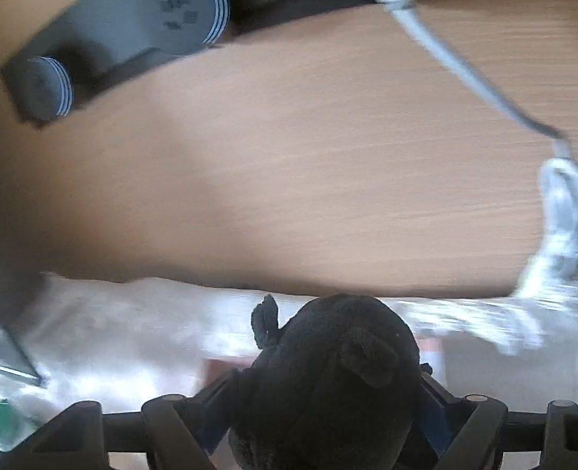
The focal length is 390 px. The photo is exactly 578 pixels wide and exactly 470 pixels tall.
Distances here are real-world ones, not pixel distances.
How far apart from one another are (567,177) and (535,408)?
17.4 cm

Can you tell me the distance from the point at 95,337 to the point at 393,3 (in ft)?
1.367

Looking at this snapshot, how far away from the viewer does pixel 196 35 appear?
22.4cm

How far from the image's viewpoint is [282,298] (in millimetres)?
352

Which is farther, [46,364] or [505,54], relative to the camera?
[46,364]

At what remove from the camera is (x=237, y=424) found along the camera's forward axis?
0.356 ft

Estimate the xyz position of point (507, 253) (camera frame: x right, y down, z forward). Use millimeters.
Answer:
(178, 11, 288)

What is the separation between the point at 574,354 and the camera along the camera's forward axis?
0.250 meters

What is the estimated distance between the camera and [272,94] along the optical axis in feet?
0.904

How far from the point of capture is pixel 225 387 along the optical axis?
0.111 m

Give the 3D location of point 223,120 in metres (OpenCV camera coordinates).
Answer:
(-0.051, -0.090, 0.298)

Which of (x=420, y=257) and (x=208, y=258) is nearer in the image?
(x=420, y=257)

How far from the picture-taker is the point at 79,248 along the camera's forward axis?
0.416 m

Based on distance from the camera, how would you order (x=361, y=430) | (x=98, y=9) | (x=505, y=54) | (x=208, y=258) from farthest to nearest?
1. (x=208, y=258)
2. (x=98, y=9)
3. (x=505, y=54)
4. (x=361, y=430)

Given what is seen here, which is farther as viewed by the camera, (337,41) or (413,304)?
(413,304)

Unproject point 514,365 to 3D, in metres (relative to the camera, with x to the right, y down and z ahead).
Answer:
(0.183, 0.102, 0.269)

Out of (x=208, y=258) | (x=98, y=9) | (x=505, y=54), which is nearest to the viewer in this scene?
(x=505, y=54)

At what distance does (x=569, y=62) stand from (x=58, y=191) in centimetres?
48.0

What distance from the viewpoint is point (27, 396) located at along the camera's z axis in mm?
400

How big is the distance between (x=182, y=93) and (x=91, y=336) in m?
0.282

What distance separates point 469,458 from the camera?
59mm

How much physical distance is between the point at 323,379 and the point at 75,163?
0.363 m

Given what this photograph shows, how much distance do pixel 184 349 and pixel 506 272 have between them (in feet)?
1.008
